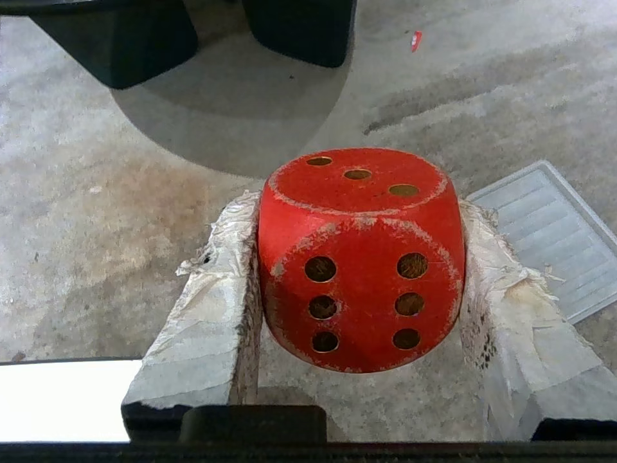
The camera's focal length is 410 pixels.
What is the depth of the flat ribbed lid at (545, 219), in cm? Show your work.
Real size ~ 27.8 cm
Edges: (508, 175), (613, 302)
Size in the image = sqrt((613 - 508)**2 + (302 - 175)**2) = 165 px
Distance from the camera = focal length * real size / size in the image = 410 * 27.8 / 165 = 69.1 cm
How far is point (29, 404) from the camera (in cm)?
42.7
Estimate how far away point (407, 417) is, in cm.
63.0
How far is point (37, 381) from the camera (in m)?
0.446
